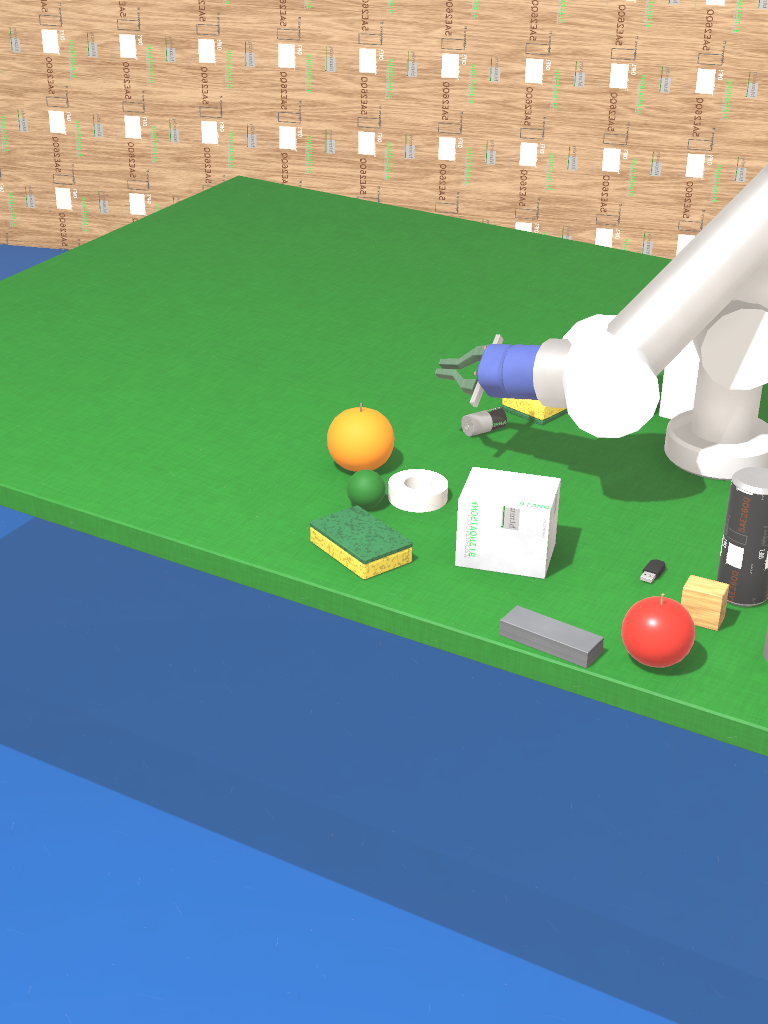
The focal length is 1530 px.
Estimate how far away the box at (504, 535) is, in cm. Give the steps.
Physical span ≈ 10.6 cm
Edges: (500, 572), (513, 472)
Span in the image = sqrt((513 - 500)^2 + (572 - 472)^2) = 101 px
Distance from the camera = focal length * physical span / span in the image = 1530 * 10.6 / 101 = 160.6 cm
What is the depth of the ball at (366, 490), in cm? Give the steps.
Physical span ≈ 4.3 cm
Edges: (366, 469), (366, 508)
Span in the image = 508 - 469 = 39 px
Distance from the camera = focal length * physical span / span in the image = 1530 * 4.3 / 39 = 168.7 cm
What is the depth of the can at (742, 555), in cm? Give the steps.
Physical span ≈ 13.9 cm
Edges: (742, 469), (742, 605)
Span in the image = 605 - 469 = 136 px
Distance from the camera = focal length * physical span / span in the image = 1530 * 13.9 / 136 = 156.4 cm
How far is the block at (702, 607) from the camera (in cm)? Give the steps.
Physical span ≈ 4.6 cm
Edges: (698, 625), (709, 579)
Span in the image = sqrt((709 - 698)^2 + (625 - 579)^2) = 47 px
Distance from the camera = focal length * physical span / span in the image = 1530 * 4.6 / 47 = 149.7 cm
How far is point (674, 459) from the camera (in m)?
1.79
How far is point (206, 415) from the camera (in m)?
1.89
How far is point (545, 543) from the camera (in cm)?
154.7
